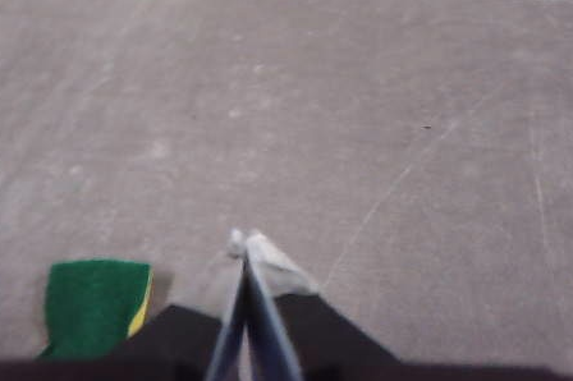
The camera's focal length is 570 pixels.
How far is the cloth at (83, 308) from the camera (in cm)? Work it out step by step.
Real size ≈ 6.4 cm
Endpoints: (44, 306), (146, 313)
Apparent size = √((146 - 44)² + (313 - 306)²) = 102 px
Depth = focal length × real size / apparent size = 570 × 6.4 / 102 = 35.8 cm
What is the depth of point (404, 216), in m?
0.458
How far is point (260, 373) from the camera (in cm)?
10.5
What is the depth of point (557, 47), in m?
0.652
